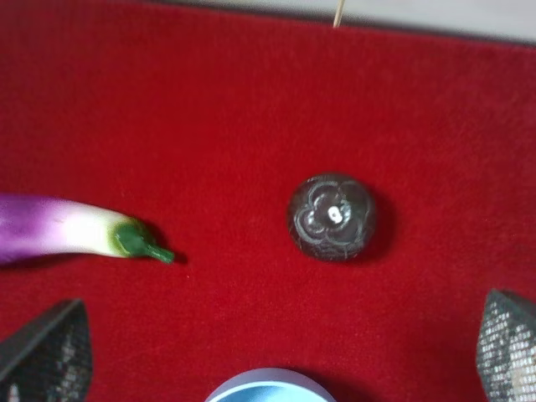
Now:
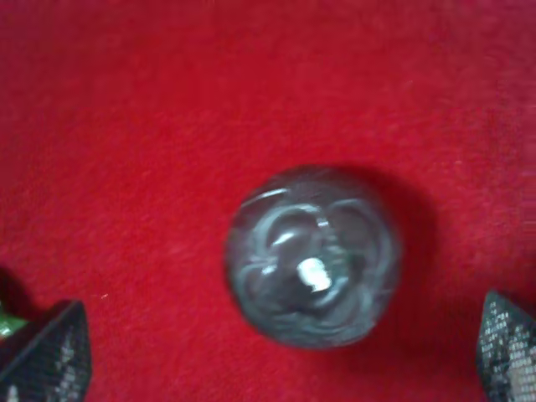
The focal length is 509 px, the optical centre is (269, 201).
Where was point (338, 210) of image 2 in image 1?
[346, 185]
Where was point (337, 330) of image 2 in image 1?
[345, 243]
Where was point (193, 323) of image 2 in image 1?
[259, 265]
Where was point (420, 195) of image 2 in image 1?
[387, 197]
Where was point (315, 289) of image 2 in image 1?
[335, 222]
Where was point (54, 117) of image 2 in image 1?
[192, 146]
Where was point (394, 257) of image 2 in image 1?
[373, 211]
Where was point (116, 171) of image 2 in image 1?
[223, 176]
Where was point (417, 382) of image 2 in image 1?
[386, 305]
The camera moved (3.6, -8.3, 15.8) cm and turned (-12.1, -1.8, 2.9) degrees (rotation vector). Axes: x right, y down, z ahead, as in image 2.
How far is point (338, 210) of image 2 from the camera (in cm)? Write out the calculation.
Same point in image 1: (346, 185)
Lens distortion: small
Without the rotation = (346, 185) rotated by (12.1, 1.8, -2.9) degrees = (361, 70)
Parallax in y = 70 - 210 = -140 px
Pixels from centre = 70 - 201 = -131 px
Depth = (focal length · move down - pixels from centre · move ahead) / parallax = (509 · (-8.3) - (-131) · 15.8) / (-140) = (-4224.7 - (-2069.8)) / (-140) = -2154.9 / (-140) = 15.4 cm
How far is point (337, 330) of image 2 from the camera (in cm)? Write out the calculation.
Same point in image 1: (345, 243)
Lens distortion: small
Without the rotation = (345, 243) rotated by (12.1, 1.8, -2.9) degrees = (361, 131)
Parallax in y = 131 - 330 = -199 px
Pixels from centre = 131 - 201 = -70 px
Depth = (focal length · move down - pixels from centre · move ahead) / parallax = (509 · (-8.3) - (-70) · 15.8) / (-199) = (-4224.7 - (-1106)) / (-199) = -3118.7 / (-199) = 15.7 cm
